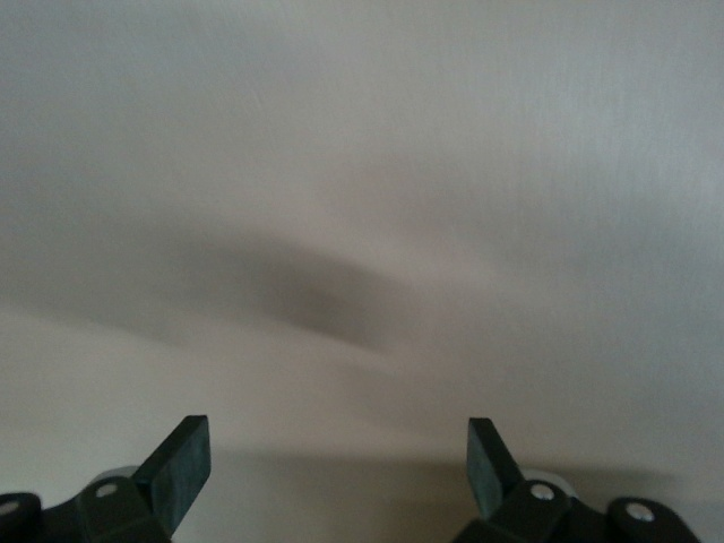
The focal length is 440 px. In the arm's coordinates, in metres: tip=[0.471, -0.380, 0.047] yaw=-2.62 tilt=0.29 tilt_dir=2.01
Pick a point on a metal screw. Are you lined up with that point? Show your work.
Metal screw: at (637, 509)
Where the gripper would land: (346, 364)
Error right in the image ≈ 0.073 m
Error up in the image ≈ 0.034 m, ignoring height (the point only appears below the landing spot because of the viewpoint)
Image right, in the arm's axes = (cos(yaw), sin(yaw)) = (cos(-2.62), sin(-2.62)) = (-0.867, -0.498)
Image up, in the arm's axes = (-sin(yaw), cos(yaw)) = (0.498, -0.867)
Move = error right * image right + error up * image up = 0.073 * (-0.867, -0.498) + 0.034 * (0.498, -0.867) = (-0.046, -0.066) m
Goal = tip + move = (0.471, -0.380) + (-0.046, -0.066) = (0.425, -0.446) m
Distance to move = sqrt((-0.046)^2 + (-0.066)^2) = 0.080 m
Lined up (within 0.02 m)? 0.080 >= 0.02, so no
